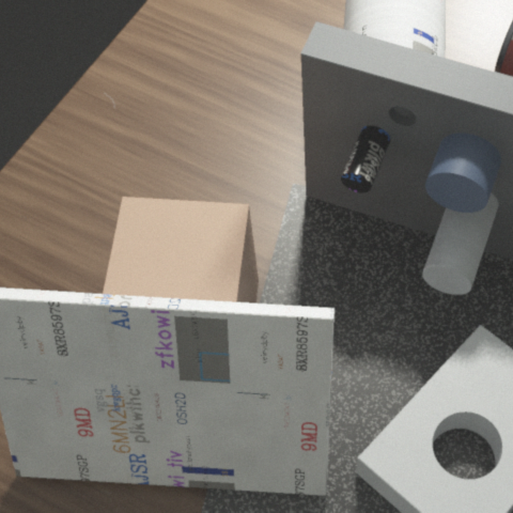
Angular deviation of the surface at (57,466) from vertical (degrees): 23
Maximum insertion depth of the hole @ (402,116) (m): 0.007
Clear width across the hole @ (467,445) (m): 0.037
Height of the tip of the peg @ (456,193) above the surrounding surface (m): 0.026
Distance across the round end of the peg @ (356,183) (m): 0.017
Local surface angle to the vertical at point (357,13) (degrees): 42
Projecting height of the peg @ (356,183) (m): 0.033
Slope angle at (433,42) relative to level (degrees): 47
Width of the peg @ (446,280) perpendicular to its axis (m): 0.027
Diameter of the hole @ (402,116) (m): 0.015
